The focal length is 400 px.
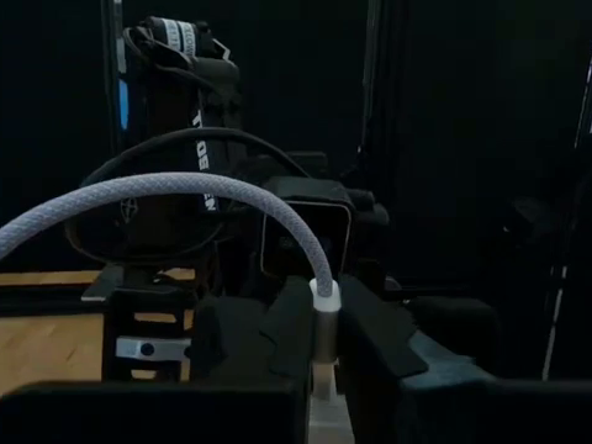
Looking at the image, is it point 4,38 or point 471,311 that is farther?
point 4,38

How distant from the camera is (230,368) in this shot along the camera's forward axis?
0.061 meters

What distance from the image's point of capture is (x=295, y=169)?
0.240 metres

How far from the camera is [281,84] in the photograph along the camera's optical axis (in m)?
1.062

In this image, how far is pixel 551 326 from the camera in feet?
5.769

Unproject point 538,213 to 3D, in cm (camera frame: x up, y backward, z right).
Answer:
(1.2, -63.0, 37.5)

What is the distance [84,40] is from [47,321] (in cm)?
77.1

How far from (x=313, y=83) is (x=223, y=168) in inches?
32.56

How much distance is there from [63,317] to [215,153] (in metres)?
0.396

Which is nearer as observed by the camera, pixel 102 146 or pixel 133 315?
pixel 133 315

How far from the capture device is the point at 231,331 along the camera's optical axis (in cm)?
16.1

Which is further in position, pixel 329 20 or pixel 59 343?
pixel 329 20

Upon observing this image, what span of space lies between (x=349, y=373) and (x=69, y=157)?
1.109 m

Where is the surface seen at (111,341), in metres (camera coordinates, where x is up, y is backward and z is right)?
(-0.055, -0.180, -0.085)

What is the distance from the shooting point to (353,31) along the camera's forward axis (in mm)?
1071

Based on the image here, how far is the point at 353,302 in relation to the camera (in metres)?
0.088

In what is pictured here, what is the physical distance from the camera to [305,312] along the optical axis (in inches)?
3.22

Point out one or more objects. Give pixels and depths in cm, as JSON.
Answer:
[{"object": "USB", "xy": [131, 186], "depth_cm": 7.7}]
